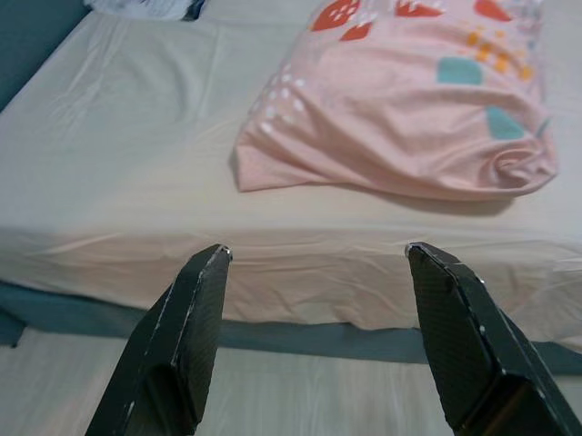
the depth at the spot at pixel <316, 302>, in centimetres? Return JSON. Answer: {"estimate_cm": 51.8}
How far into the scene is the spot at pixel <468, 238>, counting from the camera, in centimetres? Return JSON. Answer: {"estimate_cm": 43.9}
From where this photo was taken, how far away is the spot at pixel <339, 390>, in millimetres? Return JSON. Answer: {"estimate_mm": 711}
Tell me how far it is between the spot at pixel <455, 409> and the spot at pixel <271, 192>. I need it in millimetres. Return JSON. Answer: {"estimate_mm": 408}
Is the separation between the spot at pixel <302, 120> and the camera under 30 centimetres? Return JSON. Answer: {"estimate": false}
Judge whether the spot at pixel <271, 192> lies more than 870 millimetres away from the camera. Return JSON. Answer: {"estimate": false}
